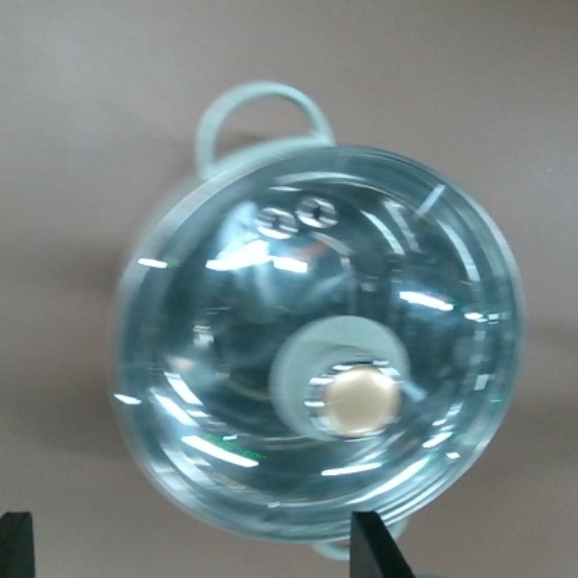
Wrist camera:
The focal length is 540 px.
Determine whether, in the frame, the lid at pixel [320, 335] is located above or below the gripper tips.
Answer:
Above
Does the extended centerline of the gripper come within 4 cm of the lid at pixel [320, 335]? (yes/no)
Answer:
No
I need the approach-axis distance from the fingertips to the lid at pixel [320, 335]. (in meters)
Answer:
Around 0.130 m
